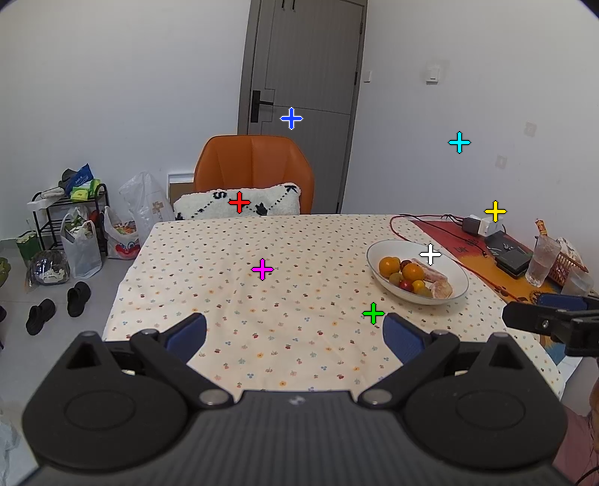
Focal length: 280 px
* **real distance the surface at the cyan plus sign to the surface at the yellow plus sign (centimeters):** 37.2
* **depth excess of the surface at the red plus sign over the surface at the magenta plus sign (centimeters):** 47.3
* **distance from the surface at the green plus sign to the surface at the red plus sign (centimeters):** 69.5
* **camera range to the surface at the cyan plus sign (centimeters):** 107.3
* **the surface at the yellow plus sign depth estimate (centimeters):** 93.9
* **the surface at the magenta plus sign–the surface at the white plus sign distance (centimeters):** 35.5
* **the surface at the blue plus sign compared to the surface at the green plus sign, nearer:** surface at the green plus sign
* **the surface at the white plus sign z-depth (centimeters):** 55.2
